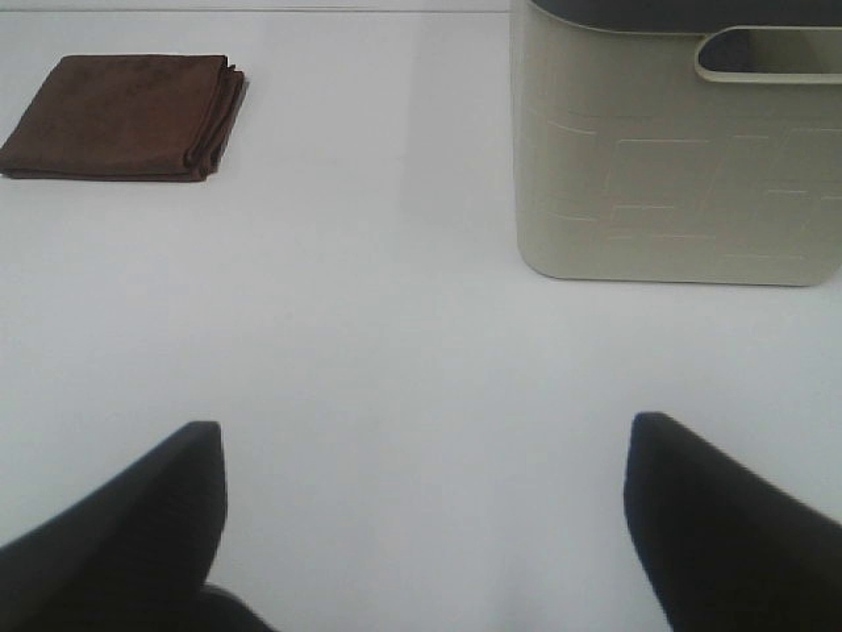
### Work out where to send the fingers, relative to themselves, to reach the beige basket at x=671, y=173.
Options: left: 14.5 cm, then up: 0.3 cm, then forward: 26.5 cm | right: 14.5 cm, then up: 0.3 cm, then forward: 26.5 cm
right: 14.5 cm, then up: 0.3 cm, then forward: 26.5 cm

